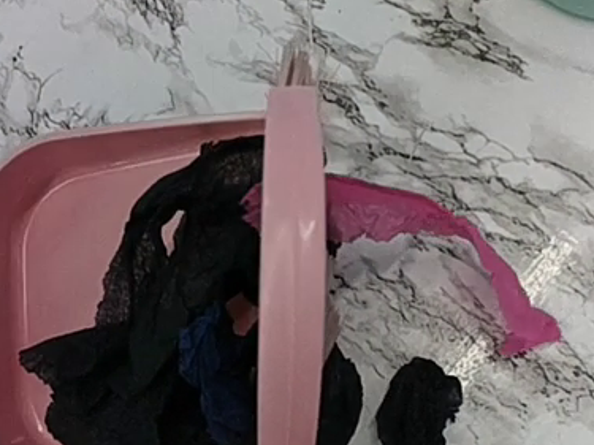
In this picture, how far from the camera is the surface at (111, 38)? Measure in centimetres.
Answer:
33.3 centimetres
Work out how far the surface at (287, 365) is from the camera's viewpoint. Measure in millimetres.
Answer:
80 millimetres
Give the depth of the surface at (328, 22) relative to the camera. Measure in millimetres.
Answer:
297 millimetres
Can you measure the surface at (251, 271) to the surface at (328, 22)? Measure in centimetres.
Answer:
19.1 centimetres
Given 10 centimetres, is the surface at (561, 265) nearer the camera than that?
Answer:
no
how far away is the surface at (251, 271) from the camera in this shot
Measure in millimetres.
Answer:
159 millimetres
